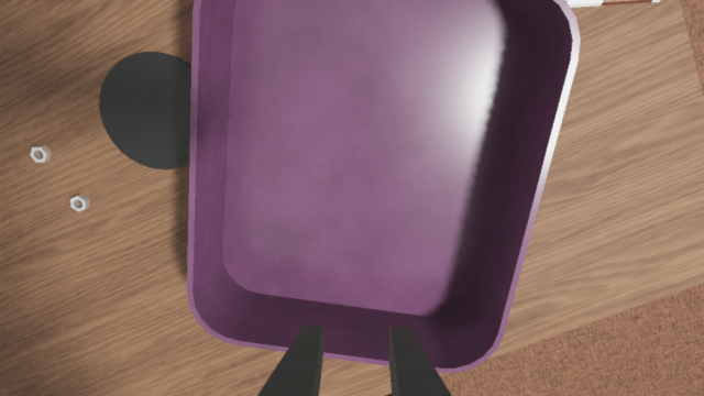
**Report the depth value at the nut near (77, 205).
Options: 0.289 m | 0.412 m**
0.412 m

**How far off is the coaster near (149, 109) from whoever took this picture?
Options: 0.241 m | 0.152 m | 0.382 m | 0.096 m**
0.382 m

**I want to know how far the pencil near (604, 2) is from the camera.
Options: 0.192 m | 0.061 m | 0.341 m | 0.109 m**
0.341 m

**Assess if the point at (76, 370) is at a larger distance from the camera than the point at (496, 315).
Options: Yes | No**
Yes

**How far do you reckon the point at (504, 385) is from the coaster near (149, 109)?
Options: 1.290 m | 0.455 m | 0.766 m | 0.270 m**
1.290 m

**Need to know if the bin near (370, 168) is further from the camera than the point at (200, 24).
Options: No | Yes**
Yes

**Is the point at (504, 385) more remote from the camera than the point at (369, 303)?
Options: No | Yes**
Yes

